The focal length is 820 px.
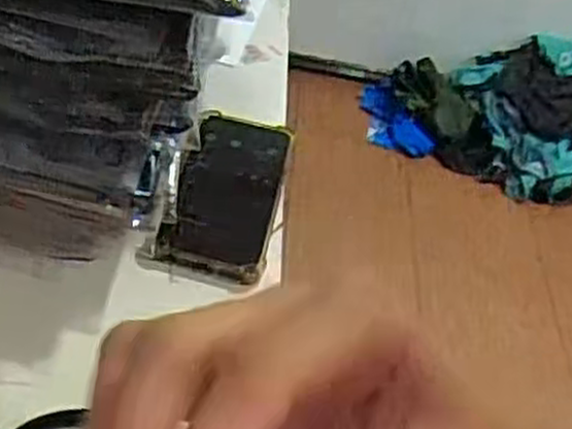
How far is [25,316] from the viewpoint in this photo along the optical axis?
0.496 metres

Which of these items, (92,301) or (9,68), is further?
(92,301)

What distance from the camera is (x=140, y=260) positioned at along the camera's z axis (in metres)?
0.537

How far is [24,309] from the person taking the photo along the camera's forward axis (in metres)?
0.499

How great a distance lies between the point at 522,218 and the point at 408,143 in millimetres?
309

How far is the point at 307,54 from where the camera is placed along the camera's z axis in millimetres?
2208

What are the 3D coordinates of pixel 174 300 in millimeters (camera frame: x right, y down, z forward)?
(-74, 57, 537)

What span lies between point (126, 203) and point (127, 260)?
74 mm

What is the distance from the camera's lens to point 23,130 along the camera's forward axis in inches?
18.08

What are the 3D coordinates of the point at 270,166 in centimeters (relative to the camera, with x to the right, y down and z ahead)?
(-1.3, -3.7, 63.0)

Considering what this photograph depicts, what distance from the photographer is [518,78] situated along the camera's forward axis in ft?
6.868

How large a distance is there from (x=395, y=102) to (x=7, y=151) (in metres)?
1.733

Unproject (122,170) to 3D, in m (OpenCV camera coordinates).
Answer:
(-0.099, -0.026, 0.484)

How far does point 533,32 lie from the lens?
7.436ft

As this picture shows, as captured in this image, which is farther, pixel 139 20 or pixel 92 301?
pixel 92 301

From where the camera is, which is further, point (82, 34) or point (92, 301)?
point (92, 301)

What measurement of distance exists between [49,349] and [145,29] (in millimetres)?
207

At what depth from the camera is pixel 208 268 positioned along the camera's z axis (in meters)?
0.549

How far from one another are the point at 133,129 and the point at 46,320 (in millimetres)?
135

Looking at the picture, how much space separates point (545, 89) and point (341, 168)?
0.535 metres

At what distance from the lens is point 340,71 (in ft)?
7.421
